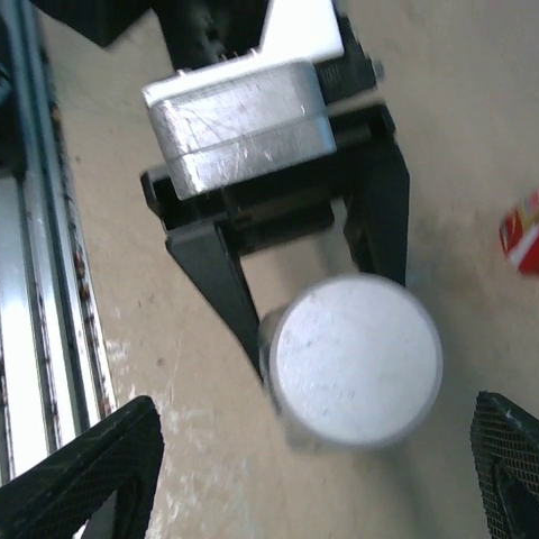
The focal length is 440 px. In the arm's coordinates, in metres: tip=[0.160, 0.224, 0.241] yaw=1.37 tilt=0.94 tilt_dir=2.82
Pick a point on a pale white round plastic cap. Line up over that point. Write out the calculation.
Pale white round plastic cap: at (356, 350)
Spot straight below the gripper: (316, 416)
Gap right in the picture ≈ 0.008 m
Gap up in the picture ≈ 0.014 m
Picture right, in the arm's axes = (cos(yaw), sin(yaw)) = (cos(1.37), sin(1.37)) = (0.199, 0.980)
Picture up, in the arm's axes = (-sin(yaw), cos(yaw)) = (-0.980, 0.199)
Move = gap right · picture right + gap up · picture up = 0.008 · (0.199, 0.980) + 0.014 · (-0.980, 0.199) = (-0.012, 0.011) m
New position = tip + move = (0.160, 0.224) + (-0.012, 0.011) = (0.148, 0.235) m
Distance to move = √((-0.012)² + 0.011²) = 0.016 m
Lined up already (within 0.02 m)? 0.016 < 0.02, so yes
